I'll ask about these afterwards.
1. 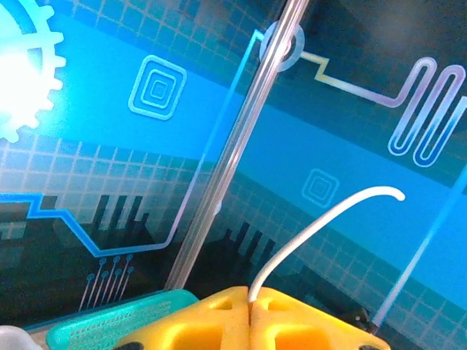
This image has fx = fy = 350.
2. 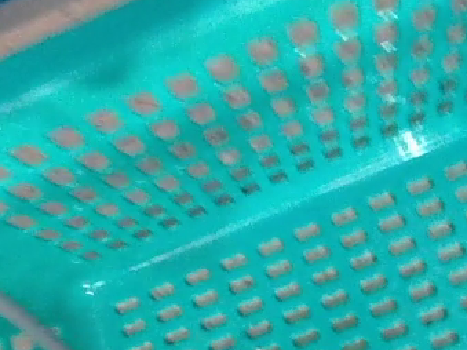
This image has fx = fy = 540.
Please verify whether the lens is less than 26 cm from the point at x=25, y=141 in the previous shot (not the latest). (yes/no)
no

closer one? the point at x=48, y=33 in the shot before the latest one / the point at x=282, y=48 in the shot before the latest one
the point at x=48, y=33 in the shot before the latest one

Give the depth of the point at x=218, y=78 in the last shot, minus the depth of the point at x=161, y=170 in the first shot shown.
-66.2 cm

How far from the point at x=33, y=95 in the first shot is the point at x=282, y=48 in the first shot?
56.1 cm

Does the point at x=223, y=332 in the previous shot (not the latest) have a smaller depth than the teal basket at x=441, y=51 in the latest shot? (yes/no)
yes

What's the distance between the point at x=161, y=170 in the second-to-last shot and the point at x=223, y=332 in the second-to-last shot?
74.6 cm

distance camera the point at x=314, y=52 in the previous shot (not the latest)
81.1 cm

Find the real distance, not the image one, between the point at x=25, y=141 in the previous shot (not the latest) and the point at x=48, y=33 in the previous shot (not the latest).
17.0 cm

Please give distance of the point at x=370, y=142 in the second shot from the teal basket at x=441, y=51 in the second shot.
4.5 cm

